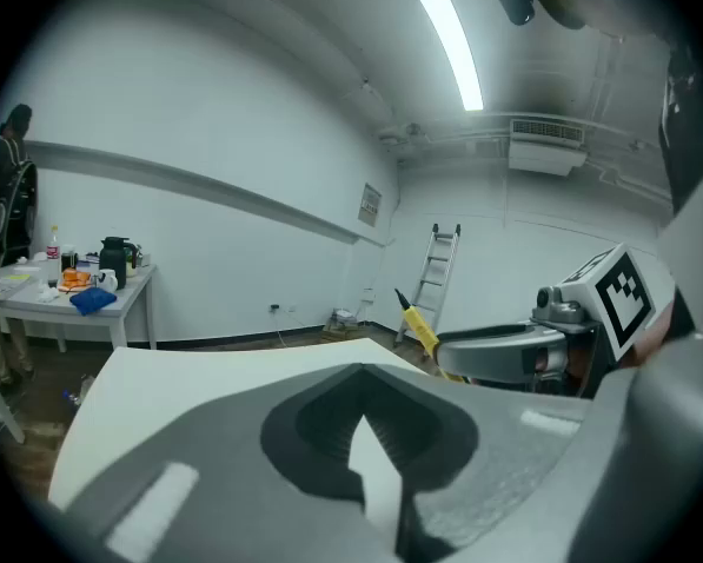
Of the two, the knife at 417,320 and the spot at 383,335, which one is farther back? the spot at 383,335
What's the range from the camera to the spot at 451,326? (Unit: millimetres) 2184 millimetres
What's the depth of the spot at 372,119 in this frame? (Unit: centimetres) 192.4 centimetres
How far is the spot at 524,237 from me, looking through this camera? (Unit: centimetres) 164.1 centimetres
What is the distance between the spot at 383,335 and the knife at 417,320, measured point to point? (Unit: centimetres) 268.8 centimetres
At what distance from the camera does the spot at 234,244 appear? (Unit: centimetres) 144.7 centimetres
